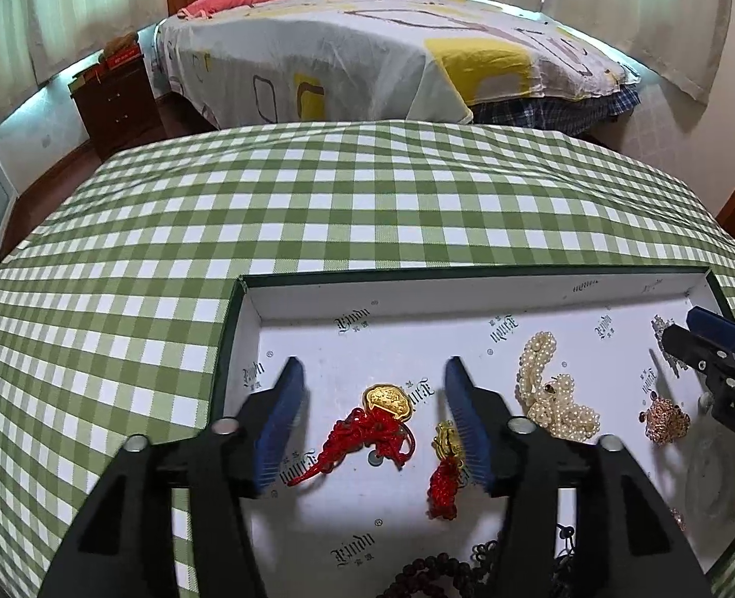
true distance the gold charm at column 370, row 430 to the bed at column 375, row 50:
39.1cm
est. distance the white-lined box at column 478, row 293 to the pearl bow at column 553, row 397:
6.2cm
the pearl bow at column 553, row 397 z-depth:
12.3cm
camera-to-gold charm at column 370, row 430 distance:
12.2cm
